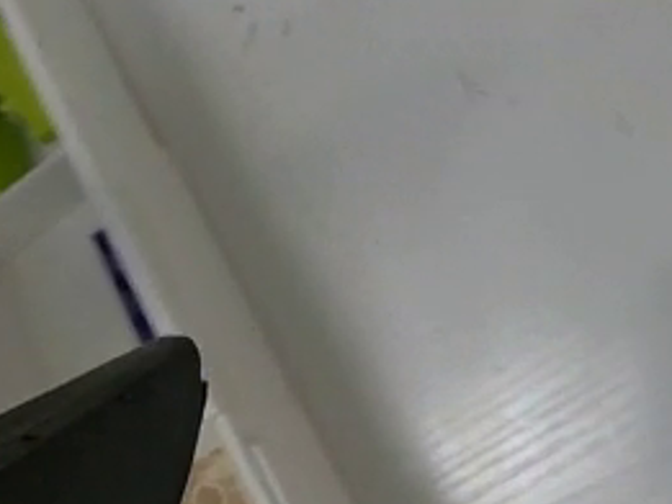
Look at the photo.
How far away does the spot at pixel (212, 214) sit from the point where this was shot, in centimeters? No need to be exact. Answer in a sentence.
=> From the lens, the spot at pixel (212, 214) is about 38 cm away.
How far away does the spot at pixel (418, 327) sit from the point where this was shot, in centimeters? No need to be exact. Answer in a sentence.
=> From the lens, the spot at pixel (418, 327) is about 34 cm away.
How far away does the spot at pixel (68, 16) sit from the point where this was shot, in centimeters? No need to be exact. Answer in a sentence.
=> From the lens, the spot at pixel (68, 16) is about 38 cm away.
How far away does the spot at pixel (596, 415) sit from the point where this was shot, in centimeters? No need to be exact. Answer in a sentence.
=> From the lens, the spot at pixel (596, 415) is about 31 cm away.
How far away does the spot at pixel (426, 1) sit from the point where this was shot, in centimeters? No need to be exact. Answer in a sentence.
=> From the lens, the spot at pixel (426, 1) is about 34 cm away.
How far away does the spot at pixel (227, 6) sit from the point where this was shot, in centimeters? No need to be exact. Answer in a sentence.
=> From the lens, the spot at pixel (227, 6) is about 38 cm away.
